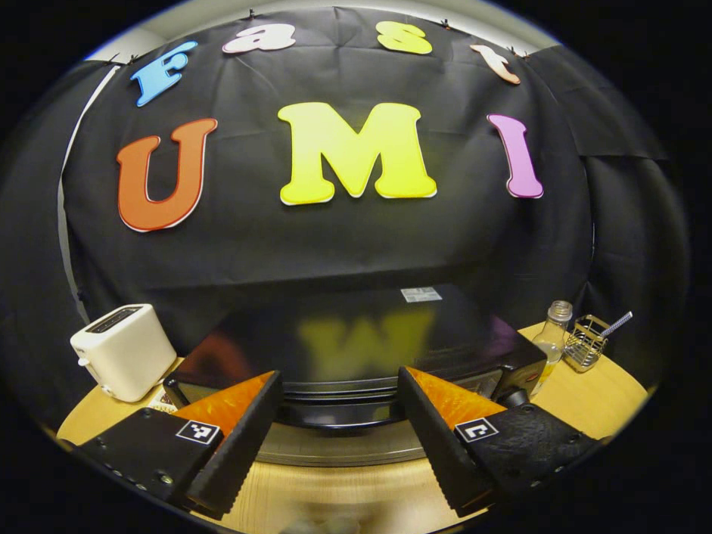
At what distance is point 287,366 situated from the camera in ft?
0.517

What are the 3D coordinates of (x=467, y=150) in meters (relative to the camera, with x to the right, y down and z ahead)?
(0.273, -0.319, 0.478)

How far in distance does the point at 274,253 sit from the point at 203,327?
0.252 meters

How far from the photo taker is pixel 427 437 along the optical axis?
78 millimetres

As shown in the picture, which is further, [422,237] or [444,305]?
[422,237]

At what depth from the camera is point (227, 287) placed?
442 millimetres

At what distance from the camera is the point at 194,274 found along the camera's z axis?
42.6cm

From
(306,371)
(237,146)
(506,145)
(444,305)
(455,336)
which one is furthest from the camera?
(506,145)

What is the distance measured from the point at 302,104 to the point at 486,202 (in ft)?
1.622

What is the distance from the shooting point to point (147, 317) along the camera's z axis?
1.072 ft

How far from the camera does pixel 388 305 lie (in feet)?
0.852

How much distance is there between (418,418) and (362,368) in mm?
66

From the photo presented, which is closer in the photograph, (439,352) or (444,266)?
(439,352)

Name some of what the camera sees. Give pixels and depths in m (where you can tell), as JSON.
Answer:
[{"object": "small glass bottle", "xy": [552, 335]}, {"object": "electric oven", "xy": [352, 349], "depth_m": 0.179}, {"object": "white toaster", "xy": [123, 349]}, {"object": "wire basket", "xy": [586, 343]}, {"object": "curved handle", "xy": [340, 414], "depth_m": 0.122}, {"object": "counter", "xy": [586, 392]}]

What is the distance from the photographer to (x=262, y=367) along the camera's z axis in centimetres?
15.5

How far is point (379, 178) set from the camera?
463 mm

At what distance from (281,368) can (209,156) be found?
1.635ft

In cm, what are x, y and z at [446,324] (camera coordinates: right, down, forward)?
(8.5, 5.9, 20.7)
